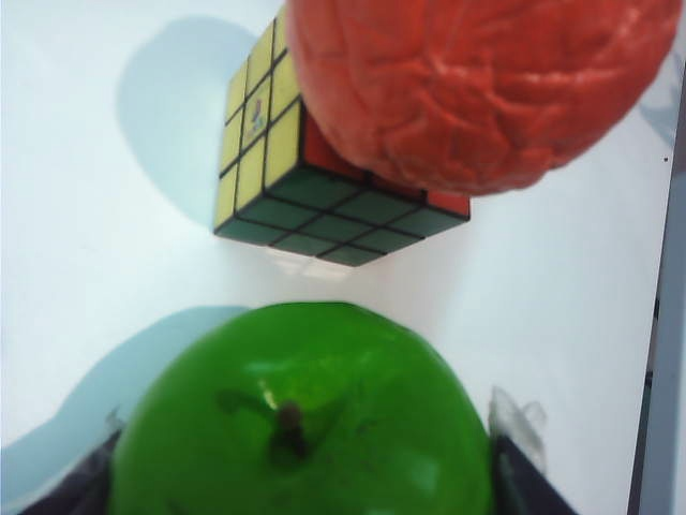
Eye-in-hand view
**Question:** Within the frame, could more equal-width items be lined up side by side to the right of the red fruit near (470, 97) than to its left?
**Answer:** No.

**Question:** If someone who confuses left with right were asked to point at the object on the right here, which would they point at, the apple or the red fruit near (470, 97)?
**Answer:** The apple.

